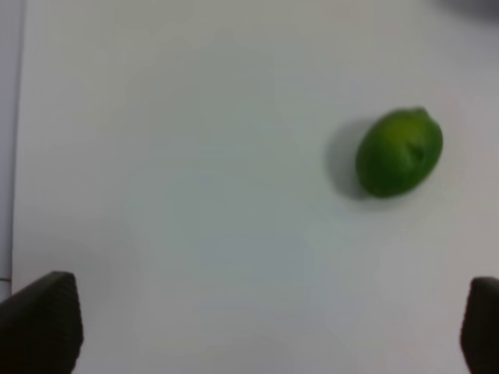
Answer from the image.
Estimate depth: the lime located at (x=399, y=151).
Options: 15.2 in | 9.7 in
15.2 in
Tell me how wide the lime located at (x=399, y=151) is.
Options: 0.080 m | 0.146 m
0.080 m
